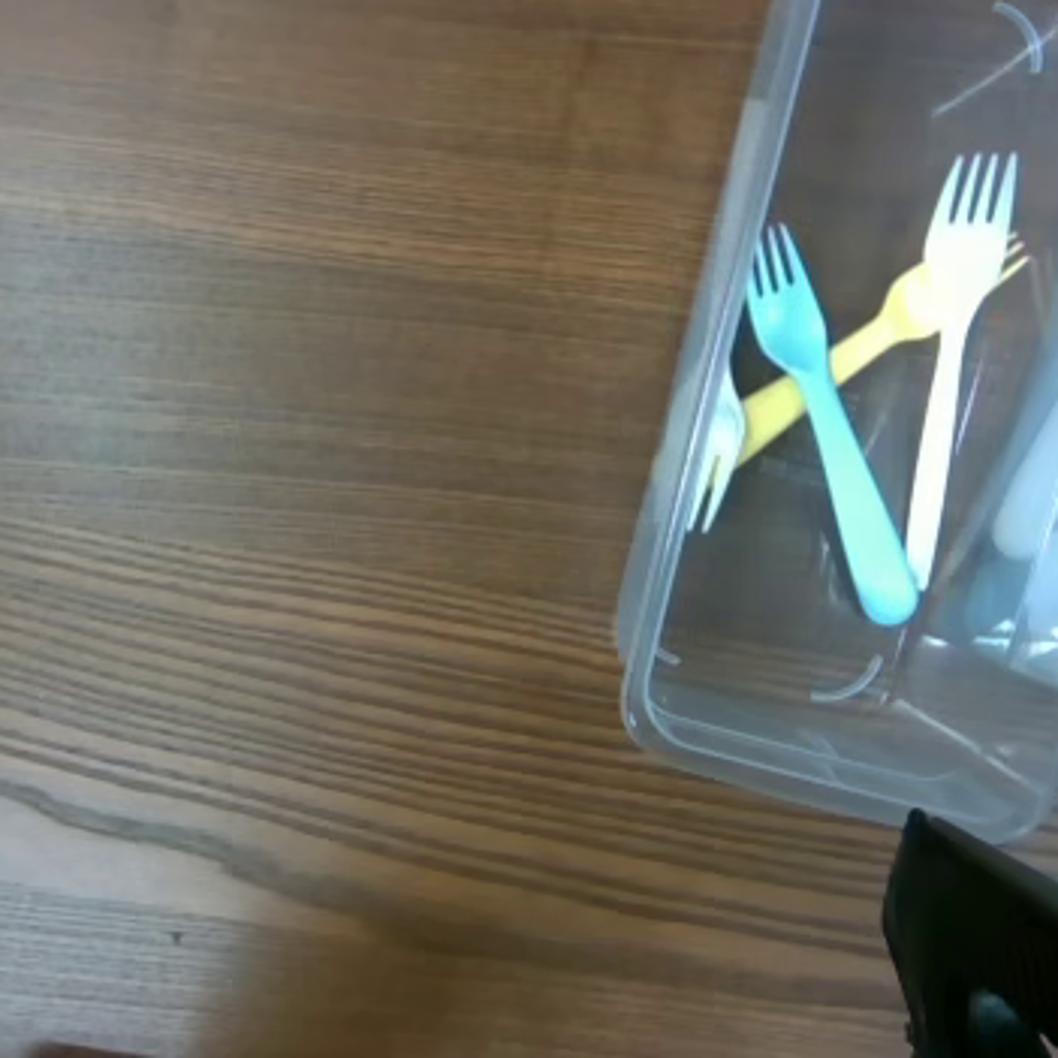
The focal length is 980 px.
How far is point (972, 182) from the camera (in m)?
0.38
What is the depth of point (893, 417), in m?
0.38
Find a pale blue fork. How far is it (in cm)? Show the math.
Position in the image: (782, 305)
Edge pixels: (761, 246), (894, 624)
Apparent size = sqrt((894 - 761)^2 + (624 - 246)^2) = 401 px
Physical size: about 15.8 cm
Distance = focal length * physical size / apparent size = 980 * 15.8 / 401 = 38.6 cm
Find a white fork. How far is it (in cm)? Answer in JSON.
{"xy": [972, 227], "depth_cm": 38.1}
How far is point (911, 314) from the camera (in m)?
0.38
